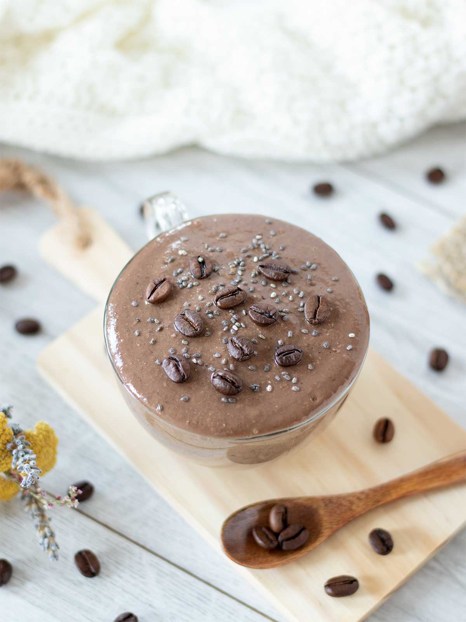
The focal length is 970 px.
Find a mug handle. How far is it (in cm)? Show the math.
Pixel: (163, 213)
Edges: (145, 226), (180, 200)
Apparent size = sqrt((180 - 145)**2 + (226 - 200)**2) = 44 px
True size ~ 1.9 cm
Distance = focal length * true size / apparent size = 970 * 1.9 / 44 = 41.9 cm
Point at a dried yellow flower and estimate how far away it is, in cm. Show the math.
Pixel: (43, 445)
Edges: (39, 421), (48, 471)
Apparent size = sqrt((48 - 39)**2 + (471 - 421)**2) = 51 px
True size ~ 2.0 cm
Distance = focal length * true size / apparent size = 970 * 2.0 / 51 = 38.0 cm
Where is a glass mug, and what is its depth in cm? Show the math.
Pixel: (204, 444)
Edges: (143, 207), (254, 463)
Apparent size = sqrt((254 - 143)**2 + (463 - 207)**2) = 279 px
True size ~ 10.6 cm
Distance = focal length * true size / apparent size = 970 * 10.6 / 279 = 36.9 cm
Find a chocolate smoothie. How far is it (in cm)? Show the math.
Pixel: (236, 335)
Edges: (109, 354), (368, 318)
Apparent size = sqrt((368 - 109)**2 + (354 - 318)**2) = 261 px
True size ~ 9.8 cm
Distance = focal length * true size / apparent size = 970 * 9.8 / 261 = 36.4 cm
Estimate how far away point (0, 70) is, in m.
0.542
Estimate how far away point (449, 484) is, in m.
0.401
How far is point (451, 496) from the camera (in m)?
0.401
